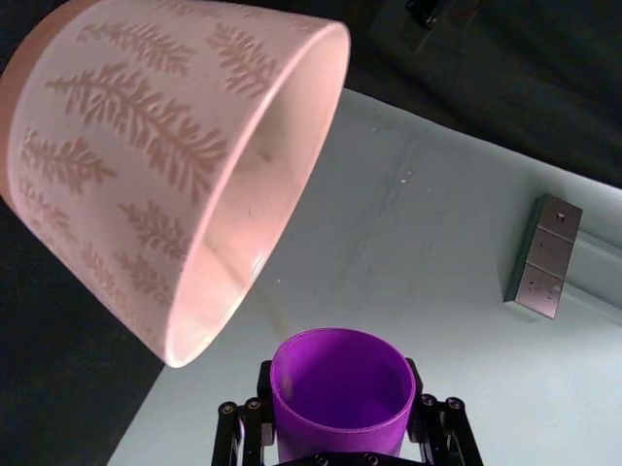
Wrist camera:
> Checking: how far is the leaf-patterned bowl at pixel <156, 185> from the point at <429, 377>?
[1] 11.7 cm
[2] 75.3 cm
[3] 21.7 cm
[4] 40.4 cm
2
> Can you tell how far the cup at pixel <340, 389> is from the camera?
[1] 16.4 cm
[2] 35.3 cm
1
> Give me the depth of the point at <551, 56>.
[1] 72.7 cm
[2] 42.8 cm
1
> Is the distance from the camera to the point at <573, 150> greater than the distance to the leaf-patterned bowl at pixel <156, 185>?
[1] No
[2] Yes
2
